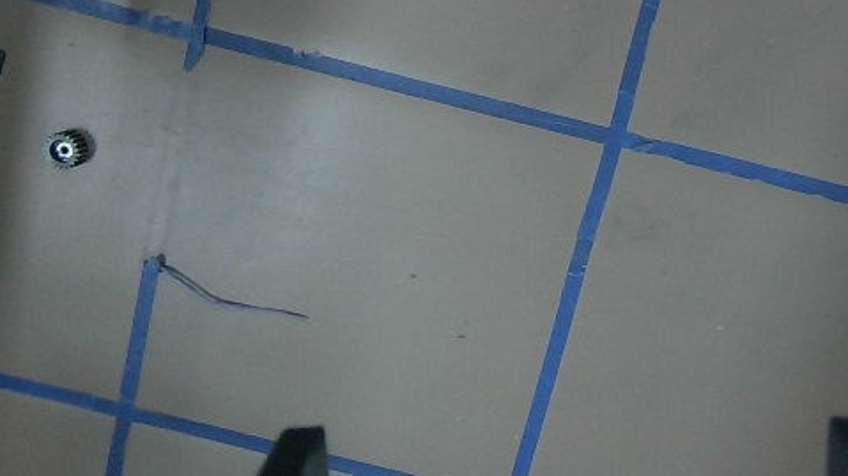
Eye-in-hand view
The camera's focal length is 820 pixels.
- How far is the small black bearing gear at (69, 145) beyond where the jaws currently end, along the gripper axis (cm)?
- The small black bearing gear at (69, 145): 31.7 cm.
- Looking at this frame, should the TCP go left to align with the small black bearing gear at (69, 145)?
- yep
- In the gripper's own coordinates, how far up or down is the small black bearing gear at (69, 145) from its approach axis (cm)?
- The small black bearing gear at (69, 145) is 2.2 cm up.
